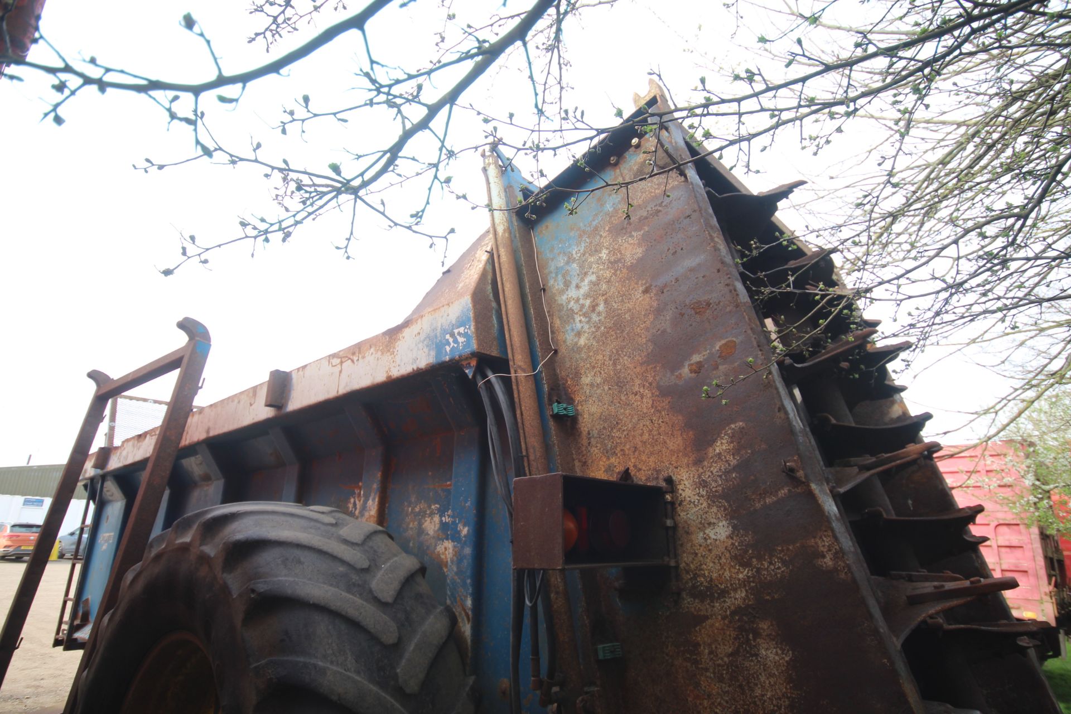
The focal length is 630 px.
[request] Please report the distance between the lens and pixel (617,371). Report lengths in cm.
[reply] Around 215.6 cm
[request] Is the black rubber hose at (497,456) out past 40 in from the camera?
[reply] Yes
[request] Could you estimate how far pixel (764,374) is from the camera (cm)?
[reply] Around 180.7 cm
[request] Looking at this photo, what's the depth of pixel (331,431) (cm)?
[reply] Around 291.9 cm
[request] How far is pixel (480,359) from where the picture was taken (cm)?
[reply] Around 221.3 cm
